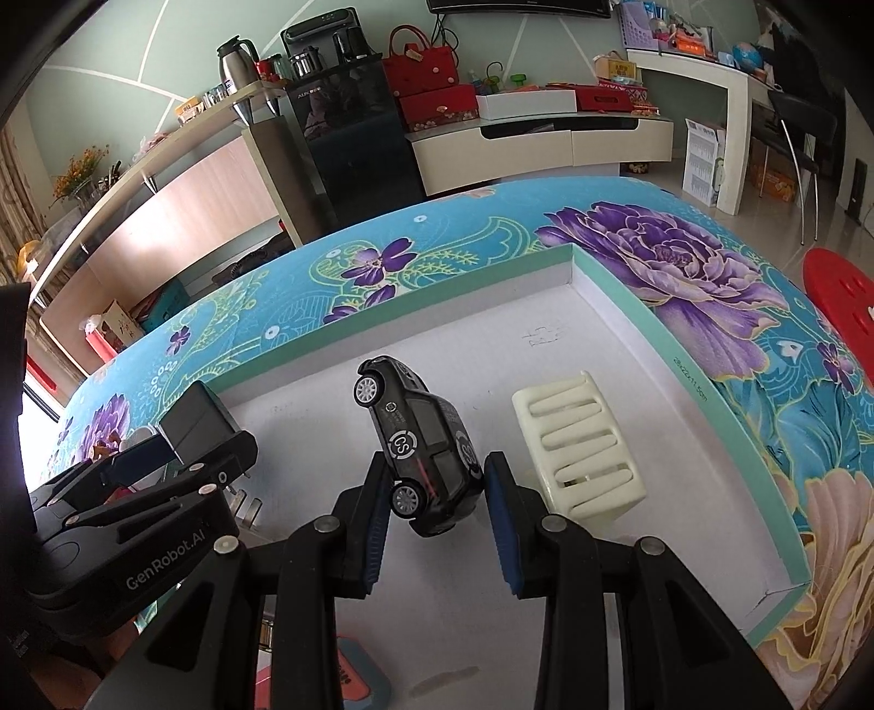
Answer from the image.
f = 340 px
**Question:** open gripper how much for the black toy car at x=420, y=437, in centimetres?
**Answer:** Somewhere near 3.0 cm.

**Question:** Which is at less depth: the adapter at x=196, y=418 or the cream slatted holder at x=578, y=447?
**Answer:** Pretty sure it's the cream slatted holder.

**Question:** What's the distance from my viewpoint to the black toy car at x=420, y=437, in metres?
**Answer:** Looks like 0.113 m.

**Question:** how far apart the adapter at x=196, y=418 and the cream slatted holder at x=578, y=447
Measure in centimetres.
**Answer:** Looks like 18.3 cm.

